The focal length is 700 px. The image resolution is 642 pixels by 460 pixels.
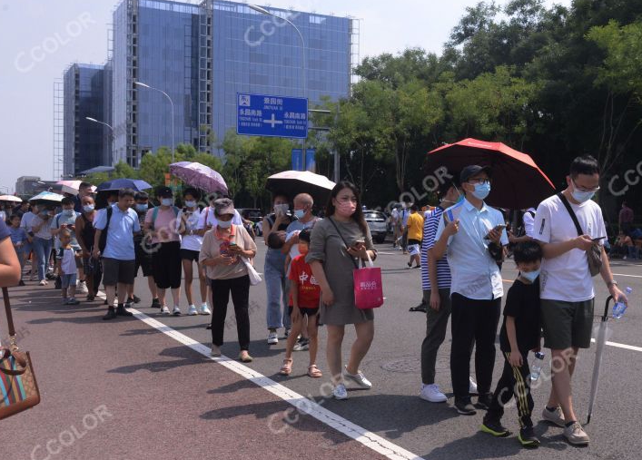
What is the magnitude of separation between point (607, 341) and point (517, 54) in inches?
1287

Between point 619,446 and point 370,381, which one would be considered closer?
point 619,446

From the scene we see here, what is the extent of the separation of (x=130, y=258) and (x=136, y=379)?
13.5 ft

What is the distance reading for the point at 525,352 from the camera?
190 inches

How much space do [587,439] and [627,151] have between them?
2876cm

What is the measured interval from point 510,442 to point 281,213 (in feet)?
13.4

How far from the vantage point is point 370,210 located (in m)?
36.0

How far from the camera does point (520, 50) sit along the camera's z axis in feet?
125

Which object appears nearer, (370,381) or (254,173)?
(370,381)

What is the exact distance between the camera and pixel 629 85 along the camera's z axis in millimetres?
23755

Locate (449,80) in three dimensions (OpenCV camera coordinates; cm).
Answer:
(714, -830, 3886)

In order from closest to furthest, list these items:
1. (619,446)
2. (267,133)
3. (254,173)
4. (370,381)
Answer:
(619,446) → (370,381) → (267,133) → (254,173)

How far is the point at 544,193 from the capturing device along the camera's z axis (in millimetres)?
5877

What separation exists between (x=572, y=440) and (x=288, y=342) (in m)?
2.96

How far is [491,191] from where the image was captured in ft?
20.1

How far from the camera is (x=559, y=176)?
35.3 m

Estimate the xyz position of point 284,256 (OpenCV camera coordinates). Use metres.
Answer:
(-0.43, 0.31, 8.36)

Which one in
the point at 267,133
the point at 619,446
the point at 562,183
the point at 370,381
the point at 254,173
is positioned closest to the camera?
the point at 619,446

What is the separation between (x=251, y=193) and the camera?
58.2 m

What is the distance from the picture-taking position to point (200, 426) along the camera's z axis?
203 inches

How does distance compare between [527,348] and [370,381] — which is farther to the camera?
[370,381]

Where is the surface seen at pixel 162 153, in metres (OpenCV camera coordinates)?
(-16.18, -7.81, 71.97)

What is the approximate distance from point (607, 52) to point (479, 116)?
258 inches
